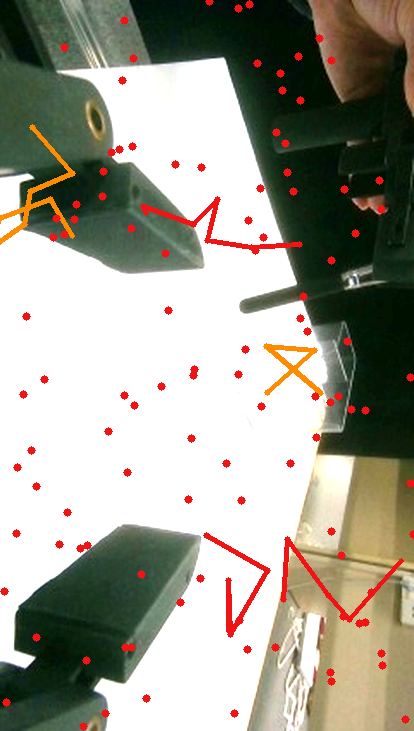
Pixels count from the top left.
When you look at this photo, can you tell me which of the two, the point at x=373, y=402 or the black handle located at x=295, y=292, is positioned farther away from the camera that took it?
point at x=373, y=402

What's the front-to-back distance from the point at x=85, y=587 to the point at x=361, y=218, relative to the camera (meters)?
0.872

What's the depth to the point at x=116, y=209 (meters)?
0.065

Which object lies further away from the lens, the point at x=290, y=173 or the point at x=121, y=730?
point at x=290, y=173

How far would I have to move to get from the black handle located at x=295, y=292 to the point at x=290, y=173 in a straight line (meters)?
0.856

